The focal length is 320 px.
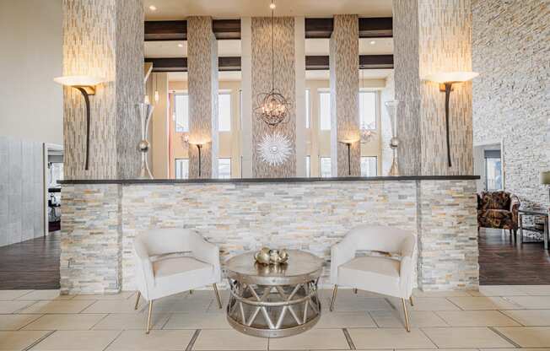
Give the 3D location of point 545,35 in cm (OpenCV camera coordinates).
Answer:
(465, -242, 556)

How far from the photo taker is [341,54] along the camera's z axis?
24.5 feet

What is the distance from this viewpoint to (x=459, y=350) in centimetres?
224

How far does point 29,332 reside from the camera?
2.57 m

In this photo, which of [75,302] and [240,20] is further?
[240,20]

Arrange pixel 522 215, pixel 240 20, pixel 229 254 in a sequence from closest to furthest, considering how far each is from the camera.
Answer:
pixel 229 254 < pixel 522 215 < pixel 240 20

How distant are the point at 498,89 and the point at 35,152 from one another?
10017mm

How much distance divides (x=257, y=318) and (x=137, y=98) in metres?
2.91

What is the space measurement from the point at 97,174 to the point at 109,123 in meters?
0.55

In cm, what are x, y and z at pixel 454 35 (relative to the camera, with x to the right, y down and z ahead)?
(191, -150, 345)

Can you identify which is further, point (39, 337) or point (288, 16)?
point (288, 16)

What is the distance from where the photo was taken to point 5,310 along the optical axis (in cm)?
297

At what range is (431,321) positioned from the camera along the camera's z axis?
2.67 m

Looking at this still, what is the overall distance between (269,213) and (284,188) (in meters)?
0.32

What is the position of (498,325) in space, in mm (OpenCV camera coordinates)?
(1800, 1203, 2598)

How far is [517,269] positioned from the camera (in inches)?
162

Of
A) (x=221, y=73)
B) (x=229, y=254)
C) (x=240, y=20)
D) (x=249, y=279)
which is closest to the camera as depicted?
(x=249, y=279)

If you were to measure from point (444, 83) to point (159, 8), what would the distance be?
627 cm

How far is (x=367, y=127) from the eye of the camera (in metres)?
13.1

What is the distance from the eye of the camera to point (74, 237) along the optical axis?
11.1 feet

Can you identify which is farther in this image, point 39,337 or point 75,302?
point 75,302

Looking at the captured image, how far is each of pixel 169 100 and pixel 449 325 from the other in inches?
469

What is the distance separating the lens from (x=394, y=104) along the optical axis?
383 centimetres
